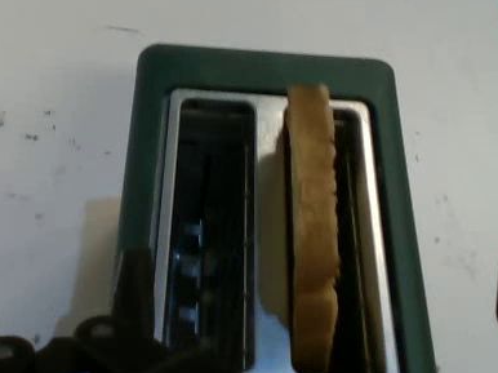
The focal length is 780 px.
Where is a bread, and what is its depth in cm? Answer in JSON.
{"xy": [312, 209], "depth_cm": 27.2}
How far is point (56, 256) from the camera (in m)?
0.49
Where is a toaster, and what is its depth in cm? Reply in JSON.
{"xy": [262, 69], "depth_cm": 37.5}
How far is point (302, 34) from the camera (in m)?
0.62
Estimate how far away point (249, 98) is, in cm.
36.3
